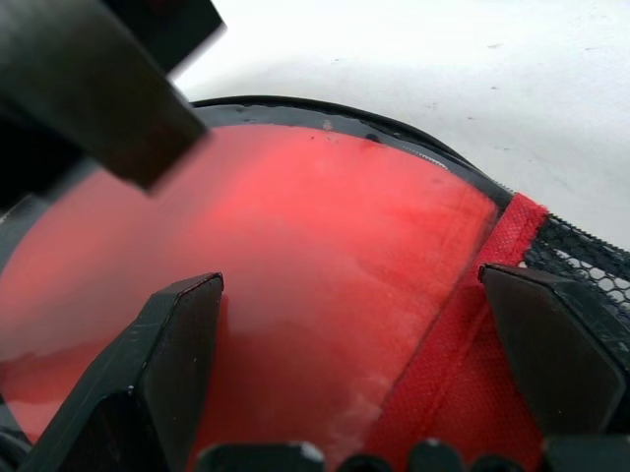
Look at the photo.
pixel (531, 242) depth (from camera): 111 mm.
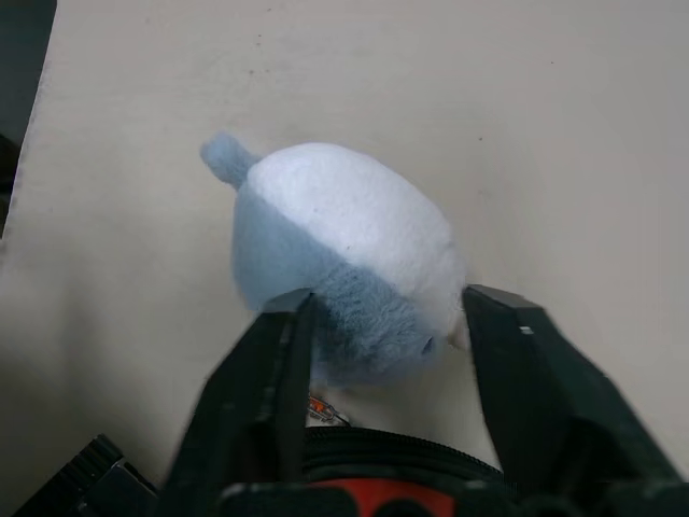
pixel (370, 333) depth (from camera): 104 mm.
